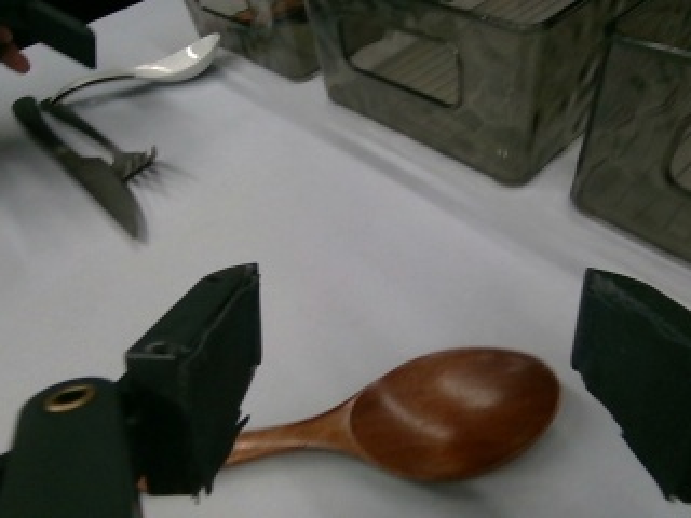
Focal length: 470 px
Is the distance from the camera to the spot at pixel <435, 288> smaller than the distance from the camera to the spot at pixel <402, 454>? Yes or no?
No.

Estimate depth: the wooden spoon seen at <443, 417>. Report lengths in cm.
14.3 cm.

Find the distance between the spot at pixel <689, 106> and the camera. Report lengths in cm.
14.1 cm.

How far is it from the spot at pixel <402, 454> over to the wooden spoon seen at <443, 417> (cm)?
1.7 cm.

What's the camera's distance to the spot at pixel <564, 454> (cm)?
14.0 cm.

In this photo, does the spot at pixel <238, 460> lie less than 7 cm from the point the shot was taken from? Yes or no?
No.

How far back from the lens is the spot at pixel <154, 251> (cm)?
23.9 cm.

